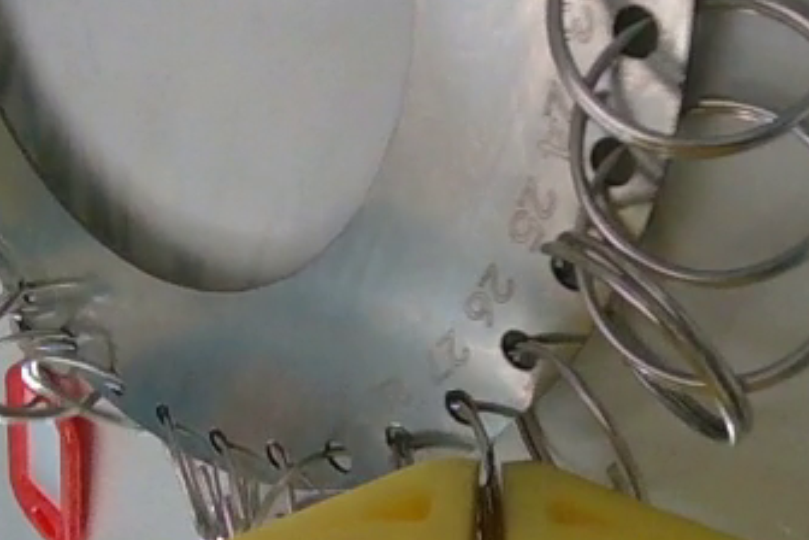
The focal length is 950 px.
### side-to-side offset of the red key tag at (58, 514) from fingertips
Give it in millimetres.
Just about 83 millimetres to the left.

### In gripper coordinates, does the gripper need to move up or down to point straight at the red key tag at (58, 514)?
Shift down.

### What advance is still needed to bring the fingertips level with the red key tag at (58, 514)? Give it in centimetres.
6 centimetres from the fingertips.

